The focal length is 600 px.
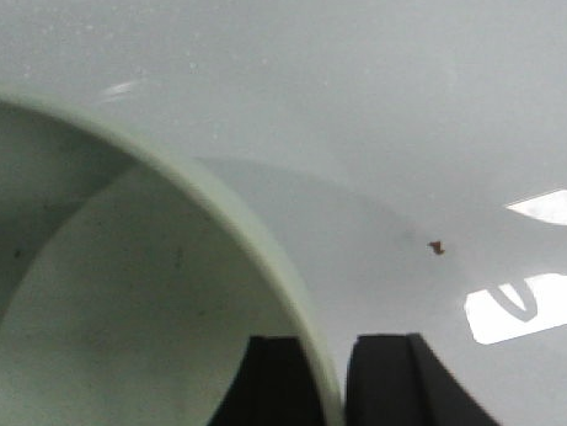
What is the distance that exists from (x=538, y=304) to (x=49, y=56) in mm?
142

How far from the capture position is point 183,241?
0.15 meters

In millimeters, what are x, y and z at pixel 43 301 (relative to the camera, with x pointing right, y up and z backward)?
(-62, -23, -162)

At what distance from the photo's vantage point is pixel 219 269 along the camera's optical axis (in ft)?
0.50

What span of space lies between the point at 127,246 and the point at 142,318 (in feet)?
0.06

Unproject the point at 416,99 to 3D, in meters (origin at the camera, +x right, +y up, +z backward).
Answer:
(0.033, 0.028, -0.149)

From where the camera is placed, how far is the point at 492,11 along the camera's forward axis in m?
0.14

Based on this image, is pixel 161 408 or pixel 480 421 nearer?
pixel 480 421

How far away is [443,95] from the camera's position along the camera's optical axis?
0.485ft

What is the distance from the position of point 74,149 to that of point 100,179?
0.033ft

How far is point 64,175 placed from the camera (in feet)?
0.50

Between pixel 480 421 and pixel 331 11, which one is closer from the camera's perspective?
pixel 480 421

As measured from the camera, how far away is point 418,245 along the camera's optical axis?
15.7cm

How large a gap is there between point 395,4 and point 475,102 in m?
0.03

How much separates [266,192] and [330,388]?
73mm

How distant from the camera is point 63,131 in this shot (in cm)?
14.3

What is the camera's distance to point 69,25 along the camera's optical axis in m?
0.16

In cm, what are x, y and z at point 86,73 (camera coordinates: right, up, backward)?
(-5.0, 3.6, -16.1)

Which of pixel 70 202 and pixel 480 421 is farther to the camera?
pixel 70 202

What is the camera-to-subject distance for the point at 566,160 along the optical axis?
5.78 inches
